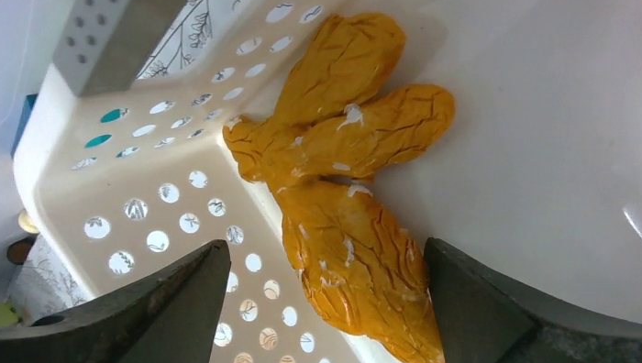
**depth of the spot at pixel x=267, y=313 relative to the spot at pixel x=12, y=331, how much more
Report lengths in cm. Return JSON.**
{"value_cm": 10.7}

**In this picture, how far from the camera is the spot at pixel x=301, y=51 (cm)? Return JSON.**
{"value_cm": 14.8}

**Tell me how far into the scene the spot at pixel x=11, y=177 sits, measured from the camera. Report lengths in cm. Return JSON.**
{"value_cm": 29.6}

**Give me the range from the camera to the spot at pixel x=154, y=36. Report lengths in cm. Return JSON.**
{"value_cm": 9.0}

**Find the distance between the spot at pixel x=234, y=291 and the camera. Report lengths in cm. Return JSON.**
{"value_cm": 16.5}

